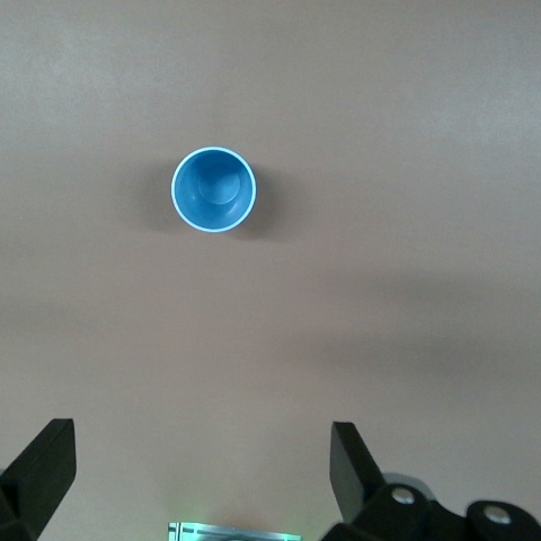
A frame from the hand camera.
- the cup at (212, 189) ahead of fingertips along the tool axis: 13.8 inches
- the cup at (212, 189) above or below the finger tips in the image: above
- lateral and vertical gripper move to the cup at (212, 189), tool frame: 0.5 inches left and 4.5 inches up
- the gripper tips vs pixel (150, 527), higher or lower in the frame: higher
